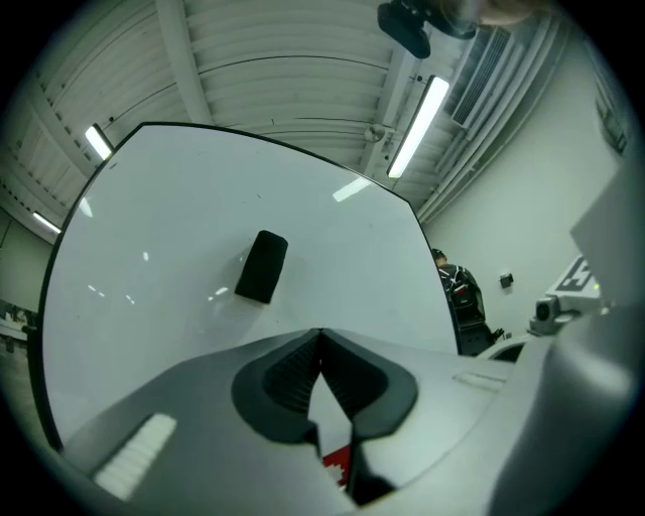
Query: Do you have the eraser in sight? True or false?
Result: True
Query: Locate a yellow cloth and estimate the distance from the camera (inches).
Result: Not in the image
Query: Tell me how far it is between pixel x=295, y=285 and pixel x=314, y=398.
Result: ~7.3 in
